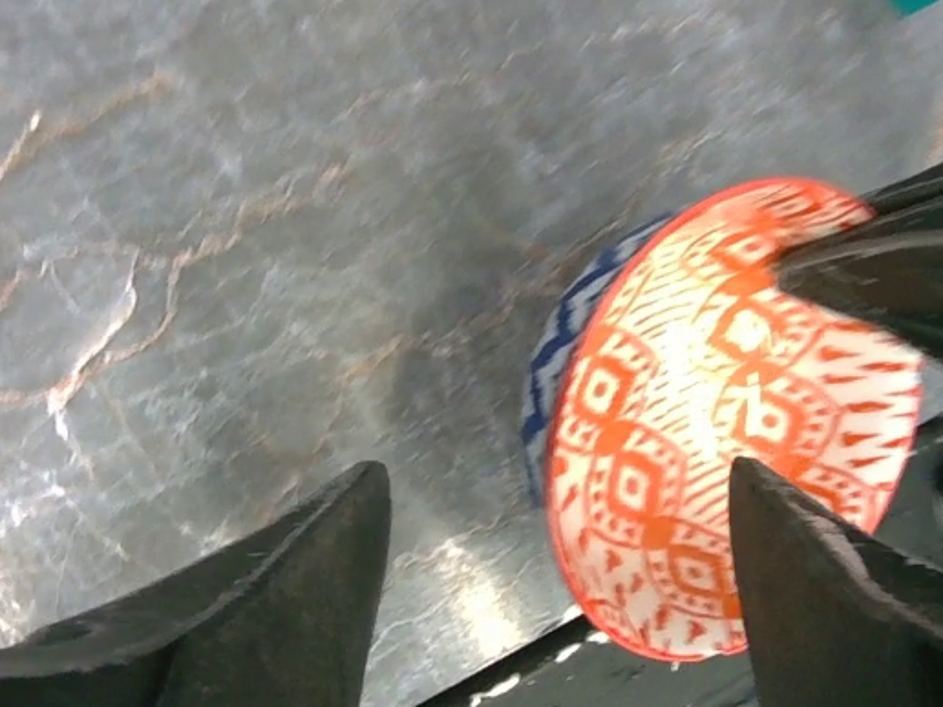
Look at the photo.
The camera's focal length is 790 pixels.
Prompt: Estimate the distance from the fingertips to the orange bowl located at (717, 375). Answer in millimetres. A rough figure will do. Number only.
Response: 98

